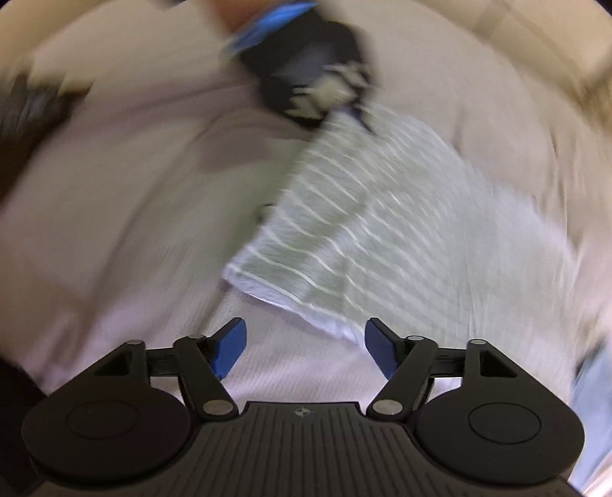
How much distance separates the camera from the striped garment at (383, 228)? Use millimetres. Answer: 265 millimetres
how far past the spot at (451, 292) is the spot at (216, 67), depth-wise
Use millimetres. Answer: 50 millimetres
what depth is the spot at (243, 356) at
Use millimetres. Answer: 199 millimetres
Which of the spot at (184, 368) and the spot at (440, 111) is the camera farther from? Answer: the spot at (440, 111)
Based on this photo, what's the distance between the striped garment at (383, 228) and the spot at (451, 292)? Use millimetres. Answer: 100 millimetres
Is the spot at (340, 36) nearer to the point the photo was taken from than the spot at (490, 112)? Yes or no? Answer: yes
Give the 3D distance separating the spot at (340, 36) and the spot at (490, 112). Use millimetres. Answer: 464 millimetres
